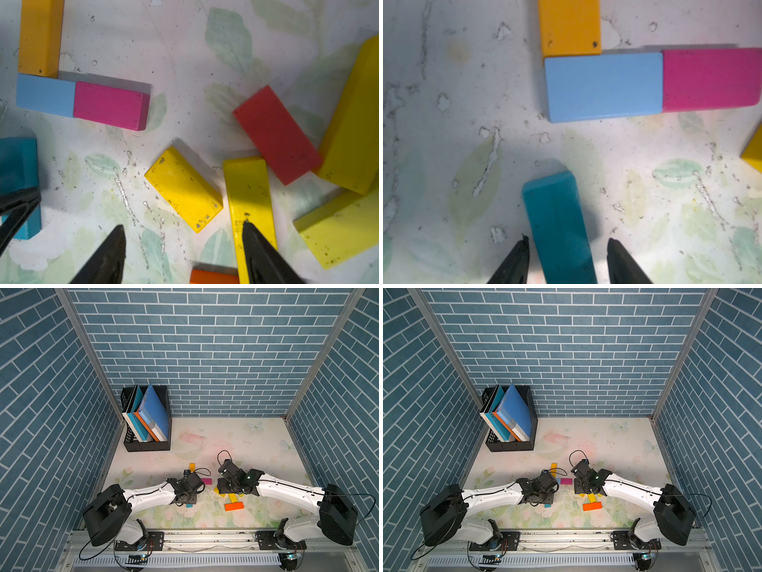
To be level with the long yellow block at pixel <246, 191>, the gripper must still advance 3.9 cm.
To reach the long yellow block at pixel <246, 191>, the hand has to go right.
